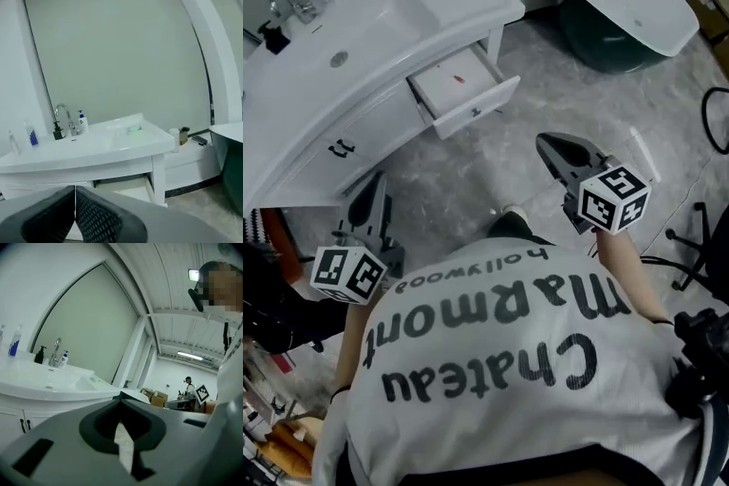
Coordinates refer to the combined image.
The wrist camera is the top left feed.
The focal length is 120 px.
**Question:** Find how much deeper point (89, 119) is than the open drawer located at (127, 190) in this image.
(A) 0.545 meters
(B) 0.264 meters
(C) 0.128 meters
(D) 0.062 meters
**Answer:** (A)

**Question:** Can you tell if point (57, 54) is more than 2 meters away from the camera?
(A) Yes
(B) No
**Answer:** (B)

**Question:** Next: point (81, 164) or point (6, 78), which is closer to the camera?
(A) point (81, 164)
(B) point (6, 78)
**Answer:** (A)

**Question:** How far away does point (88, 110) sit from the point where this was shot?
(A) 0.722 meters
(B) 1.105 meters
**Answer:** (B)

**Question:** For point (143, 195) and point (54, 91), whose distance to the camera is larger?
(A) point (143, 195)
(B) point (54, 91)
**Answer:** (B)

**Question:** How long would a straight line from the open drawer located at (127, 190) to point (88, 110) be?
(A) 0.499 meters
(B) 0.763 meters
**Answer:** (B)

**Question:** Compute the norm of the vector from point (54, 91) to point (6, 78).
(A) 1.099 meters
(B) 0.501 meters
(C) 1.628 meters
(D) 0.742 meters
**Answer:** (B)

